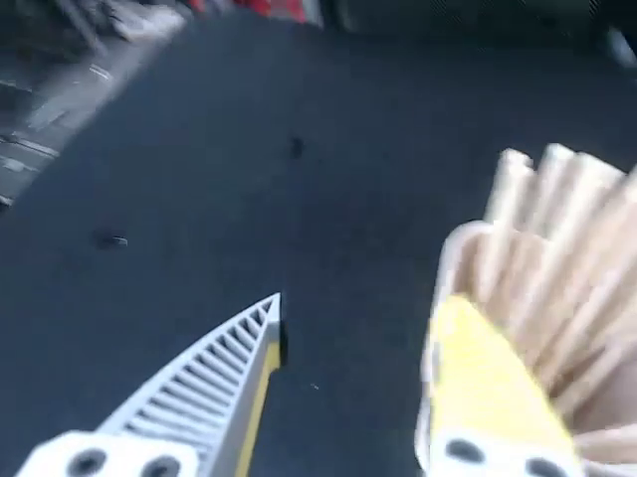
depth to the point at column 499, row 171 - 38 cm
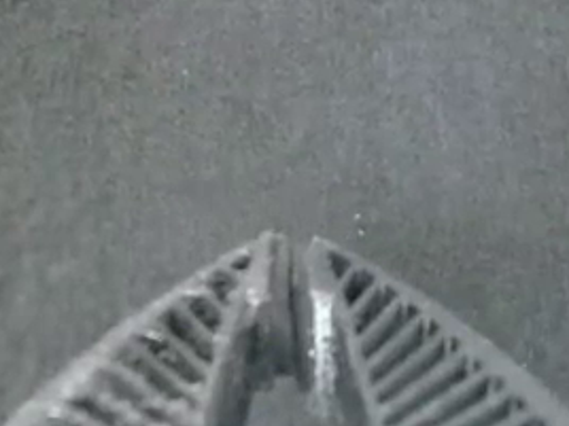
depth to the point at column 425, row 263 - 17 cm
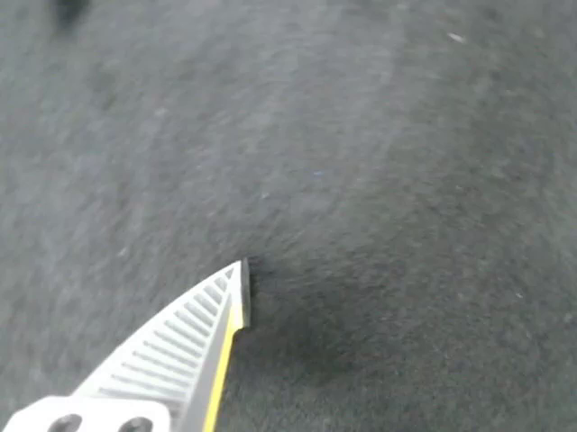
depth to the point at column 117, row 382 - 8 cm
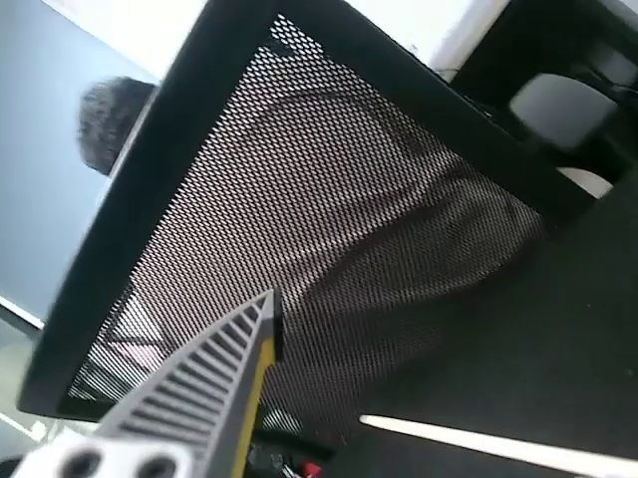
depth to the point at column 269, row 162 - 32 cm
